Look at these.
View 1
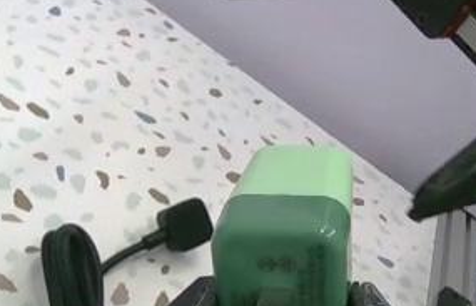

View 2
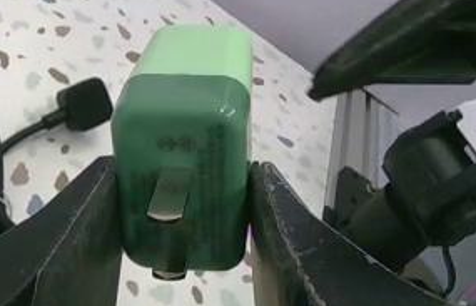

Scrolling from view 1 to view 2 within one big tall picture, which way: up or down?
down
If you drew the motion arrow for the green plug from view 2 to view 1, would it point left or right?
right
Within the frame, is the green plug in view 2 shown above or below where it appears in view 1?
above
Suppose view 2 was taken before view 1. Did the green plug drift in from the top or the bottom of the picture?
the top
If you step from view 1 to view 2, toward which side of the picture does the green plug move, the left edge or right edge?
left edge
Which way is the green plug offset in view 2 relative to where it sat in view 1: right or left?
left
